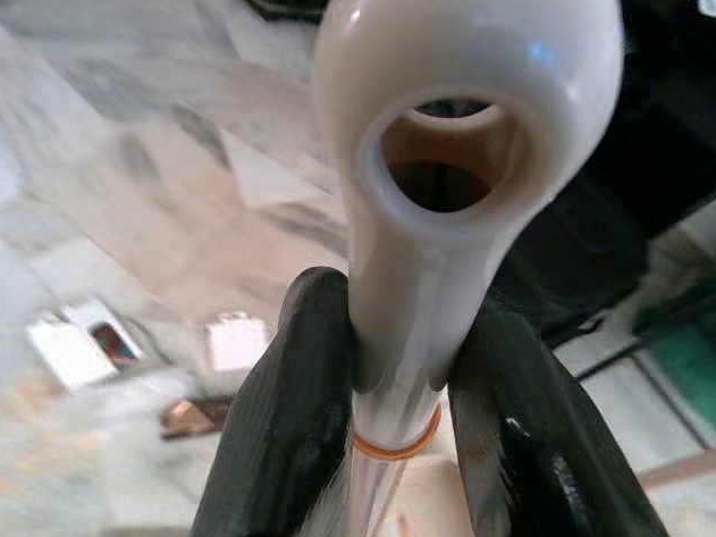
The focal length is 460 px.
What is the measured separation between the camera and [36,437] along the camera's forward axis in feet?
2.119

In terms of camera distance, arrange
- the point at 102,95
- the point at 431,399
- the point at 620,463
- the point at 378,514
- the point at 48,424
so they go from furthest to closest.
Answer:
the point at 102,95, the point at 48,424, the point at 378,514, the point at 431,399, the point at 620,463

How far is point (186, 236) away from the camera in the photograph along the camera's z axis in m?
0.907

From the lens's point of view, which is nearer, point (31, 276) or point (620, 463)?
point (620, 463)

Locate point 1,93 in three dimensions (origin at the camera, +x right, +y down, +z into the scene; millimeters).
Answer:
(-704, -345, 921)

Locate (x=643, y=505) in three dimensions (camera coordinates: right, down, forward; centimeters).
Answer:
(3.6, 3.0, 5.7)

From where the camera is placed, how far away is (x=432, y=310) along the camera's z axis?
6.9cm

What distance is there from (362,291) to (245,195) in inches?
38.79

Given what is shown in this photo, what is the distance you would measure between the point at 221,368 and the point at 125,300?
0.208 m

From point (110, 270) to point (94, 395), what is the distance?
0.230 metres

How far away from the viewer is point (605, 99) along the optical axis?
0.061 m

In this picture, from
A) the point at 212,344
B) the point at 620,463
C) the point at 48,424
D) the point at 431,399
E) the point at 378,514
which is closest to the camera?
the point at 620,463

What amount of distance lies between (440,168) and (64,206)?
96.9cm

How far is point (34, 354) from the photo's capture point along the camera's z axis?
70.5cm

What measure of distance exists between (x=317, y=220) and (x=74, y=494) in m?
0.659

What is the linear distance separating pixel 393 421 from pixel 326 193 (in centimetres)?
103.7

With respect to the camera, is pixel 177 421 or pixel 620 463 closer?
pixel 620 463

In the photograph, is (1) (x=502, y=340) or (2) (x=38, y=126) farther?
(2) (x=38, y=126)

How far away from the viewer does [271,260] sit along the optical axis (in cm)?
94.7

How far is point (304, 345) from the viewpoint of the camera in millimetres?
68

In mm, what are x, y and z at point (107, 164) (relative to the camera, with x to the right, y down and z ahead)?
(-500, -208, 925)

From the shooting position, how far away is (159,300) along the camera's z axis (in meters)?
0.827

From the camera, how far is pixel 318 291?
8.0 centimetres
